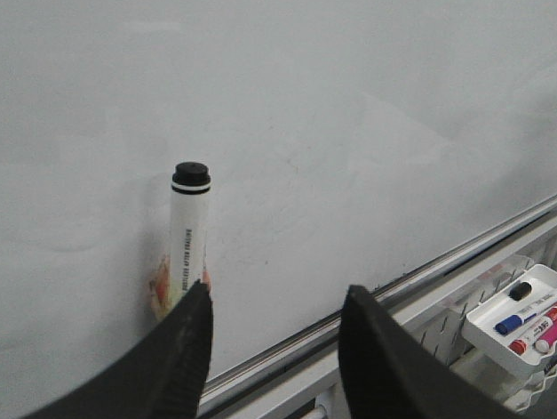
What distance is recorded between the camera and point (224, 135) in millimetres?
203

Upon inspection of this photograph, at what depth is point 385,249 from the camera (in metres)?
0.33

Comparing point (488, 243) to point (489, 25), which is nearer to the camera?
point (489, 25)

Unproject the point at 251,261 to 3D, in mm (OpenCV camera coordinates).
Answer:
(-15, 29, 246)

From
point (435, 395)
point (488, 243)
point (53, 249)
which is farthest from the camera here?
point (488, 243)

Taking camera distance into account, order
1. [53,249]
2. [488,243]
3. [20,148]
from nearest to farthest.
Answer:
1. [20,148]
2. [53,249]
3. [488,243]

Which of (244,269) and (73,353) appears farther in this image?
(244,269)

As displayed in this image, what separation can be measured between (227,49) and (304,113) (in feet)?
0.19

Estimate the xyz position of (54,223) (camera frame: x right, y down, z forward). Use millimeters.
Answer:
(-87, 5, 171)

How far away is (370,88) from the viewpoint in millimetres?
251

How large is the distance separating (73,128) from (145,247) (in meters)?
0.06

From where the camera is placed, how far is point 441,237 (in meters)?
0.38

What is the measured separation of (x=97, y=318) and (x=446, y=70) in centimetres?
25.5

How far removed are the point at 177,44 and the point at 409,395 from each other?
0.497 feet

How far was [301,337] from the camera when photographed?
0.997 feet

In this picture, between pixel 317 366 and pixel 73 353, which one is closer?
pixel 73 353

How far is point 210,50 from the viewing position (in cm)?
18.2

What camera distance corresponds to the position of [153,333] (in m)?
0.09

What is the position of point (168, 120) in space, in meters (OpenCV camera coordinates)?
(-0.046, -0.037, 0.183)

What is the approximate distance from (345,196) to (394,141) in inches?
2.00

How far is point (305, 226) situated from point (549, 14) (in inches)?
10.92

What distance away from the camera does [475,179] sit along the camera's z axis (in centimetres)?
38.0

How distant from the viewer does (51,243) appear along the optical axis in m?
0.17
